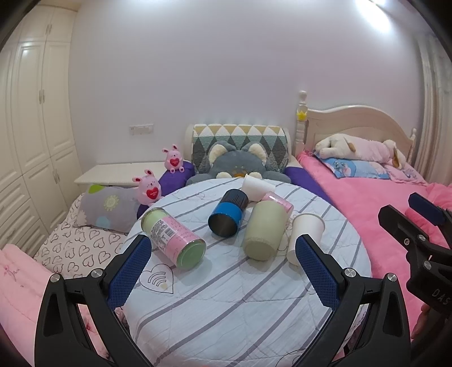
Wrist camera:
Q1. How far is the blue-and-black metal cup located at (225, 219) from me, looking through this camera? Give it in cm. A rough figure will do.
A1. Close to 34cm.

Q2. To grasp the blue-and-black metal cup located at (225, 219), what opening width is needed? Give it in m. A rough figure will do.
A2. 0.06m wide.

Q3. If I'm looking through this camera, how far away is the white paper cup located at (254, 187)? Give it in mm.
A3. 445mm.

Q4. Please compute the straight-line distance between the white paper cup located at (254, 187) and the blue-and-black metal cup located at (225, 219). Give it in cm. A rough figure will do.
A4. 14cm

